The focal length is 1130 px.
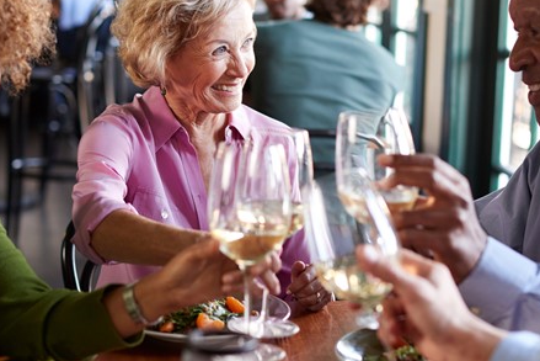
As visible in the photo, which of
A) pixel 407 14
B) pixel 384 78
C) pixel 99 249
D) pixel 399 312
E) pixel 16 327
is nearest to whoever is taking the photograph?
pixel 399 312

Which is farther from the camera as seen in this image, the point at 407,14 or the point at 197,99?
the point at 407,14

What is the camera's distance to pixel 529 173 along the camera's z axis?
2188mm

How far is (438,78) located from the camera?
4.52m

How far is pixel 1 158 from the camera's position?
821 cm

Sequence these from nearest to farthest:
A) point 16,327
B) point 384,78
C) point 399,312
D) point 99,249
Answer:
point 399,312 → point 16,327 → point 99,249 → point 384,78

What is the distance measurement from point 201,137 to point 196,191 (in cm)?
14

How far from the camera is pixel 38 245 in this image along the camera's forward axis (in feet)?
17.7

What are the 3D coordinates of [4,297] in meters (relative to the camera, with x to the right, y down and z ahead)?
(-0.41, 0.18, 1.75)

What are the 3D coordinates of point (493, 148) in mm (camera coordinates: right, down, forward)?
(862, -123, 4326)

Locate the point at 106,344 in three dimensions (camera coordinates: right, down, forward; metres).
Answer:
(-0.23, 0.23, 1.62)

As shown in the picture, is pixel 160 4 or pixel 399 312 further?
pixel 160 4

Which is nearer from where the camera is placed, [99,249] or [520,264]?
[520,264]

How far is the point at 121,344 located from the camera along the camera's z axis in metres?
1.62

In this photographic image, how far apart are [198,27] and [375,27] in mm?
3346

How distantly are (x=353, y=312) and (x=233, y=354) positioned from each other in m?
0.95

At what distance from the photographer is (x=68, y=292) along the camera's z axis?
173cm

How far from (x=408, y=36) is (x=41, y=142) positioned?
15.4ft

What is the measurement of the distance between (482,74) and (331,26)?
0.62 metres

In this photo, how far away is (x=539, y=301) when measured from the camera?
1.61 metres

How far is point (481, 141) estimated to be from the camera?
4385mm

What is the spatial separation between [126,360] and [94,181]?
0.58 metres

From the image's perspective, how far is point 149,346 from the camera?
170 centimetres
